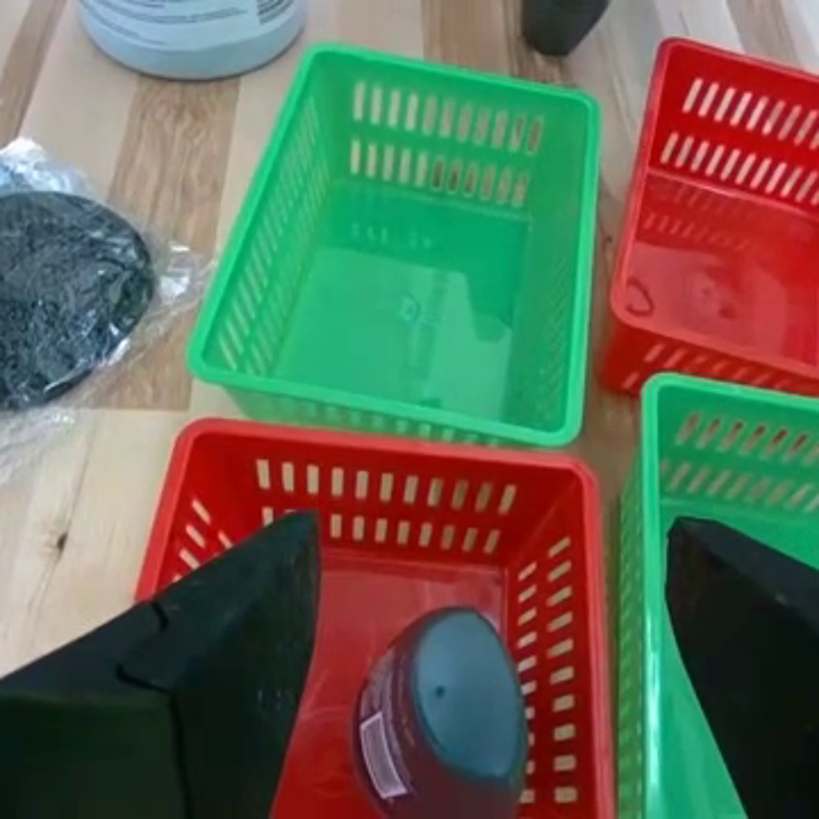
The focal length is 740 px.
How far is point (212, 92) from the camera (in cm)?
34.2
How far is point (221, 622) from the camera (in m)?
0.070
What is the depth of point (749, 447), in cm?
23.5
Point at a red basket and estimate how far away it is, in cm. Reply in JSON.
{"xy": [460, 524], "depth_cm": 22.6}
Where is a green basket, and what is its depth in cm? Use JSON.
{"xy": [394, 315], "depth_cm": 29.1}
